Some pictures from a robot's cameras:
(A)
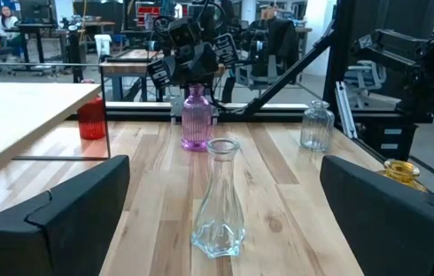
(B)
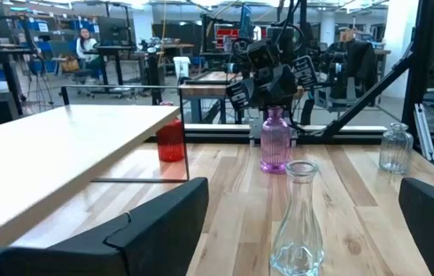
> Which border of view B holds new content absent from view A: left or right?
left
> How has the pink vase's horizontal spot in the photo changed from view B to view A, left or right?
left
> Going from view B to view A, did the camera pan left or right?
right
